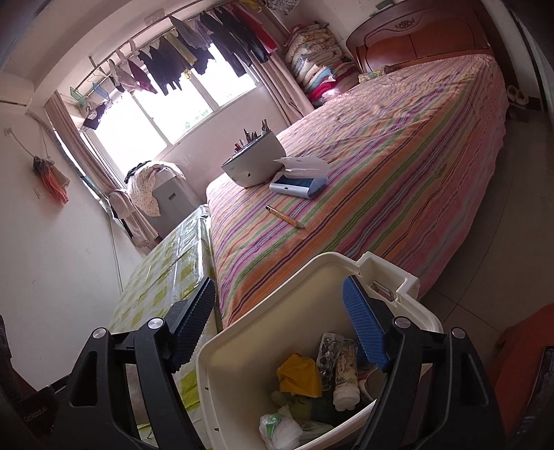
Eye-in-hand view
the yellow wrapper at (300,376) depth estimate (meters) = 0.23
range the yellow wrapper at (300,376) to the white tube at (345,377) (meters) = 0.06
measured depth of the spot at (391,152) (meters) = 0.33
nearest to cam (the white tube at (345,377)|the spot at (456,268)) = white tube at (345,377)
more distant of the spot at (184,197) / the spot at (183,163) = spot at (183,163)
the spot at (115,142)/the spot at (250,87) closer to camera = spot at (115,142)
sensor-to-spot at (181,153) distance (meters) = 2.37
